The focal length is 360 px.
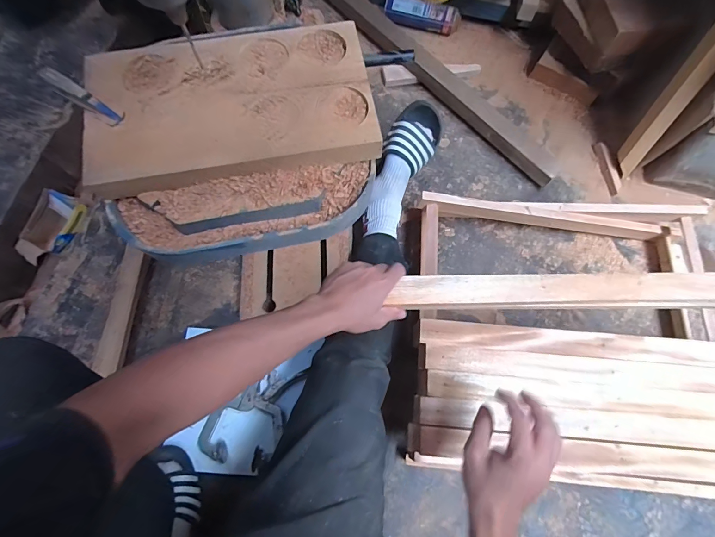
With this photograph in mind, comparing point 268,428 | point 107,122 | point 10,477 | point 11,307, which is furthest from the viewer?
point 11,307

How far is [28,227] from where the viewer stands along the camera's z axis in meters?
0.91

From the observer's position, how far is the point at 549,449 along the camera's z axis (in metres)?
0.38

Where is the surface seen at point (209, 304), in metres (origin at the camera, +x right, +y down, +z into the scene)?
(-0.325, 0.080, 0.789)

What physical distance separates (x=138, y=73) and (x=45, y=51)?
1.10 metres

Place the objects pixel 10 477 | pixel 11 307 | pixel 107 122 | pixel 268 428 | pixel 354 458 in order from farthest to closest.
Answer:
pixel 11 307 > pixel 268 428 > pixel 354 458 > pixel 107 122 > pixel 10 477

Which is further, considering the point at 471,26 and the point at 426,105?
the point at 471,26

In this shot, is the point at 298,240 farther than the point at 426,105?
No

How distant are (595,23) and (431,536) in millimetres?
1166

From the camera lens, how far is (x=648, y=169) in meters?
0.88

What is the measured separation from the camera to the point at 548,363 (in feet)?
1.90

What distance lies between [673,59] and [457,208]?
665mm

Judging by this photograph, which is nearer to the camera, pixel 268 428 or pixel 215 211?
pixel 215 211

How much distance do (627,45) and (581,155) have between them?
0.25 meters

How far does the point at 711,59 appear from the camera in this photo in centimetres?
68.1

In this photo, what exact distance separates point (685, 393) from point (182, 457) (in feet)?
2.84

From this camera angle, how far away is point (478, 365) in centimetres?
58.0

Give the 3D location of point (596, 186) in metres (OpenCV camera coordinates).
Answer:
(0.597, -0.204, 0.900)

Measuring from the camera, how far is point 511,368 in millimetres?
577

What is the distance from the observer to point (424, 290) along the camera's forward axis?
0.50 metres

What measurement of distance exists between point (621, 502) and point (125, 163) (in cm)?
94.4

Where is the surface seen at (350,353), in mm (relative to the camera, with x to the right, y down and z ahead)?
(-11, 134, 568)

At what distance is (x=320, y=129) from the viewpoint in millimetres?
324
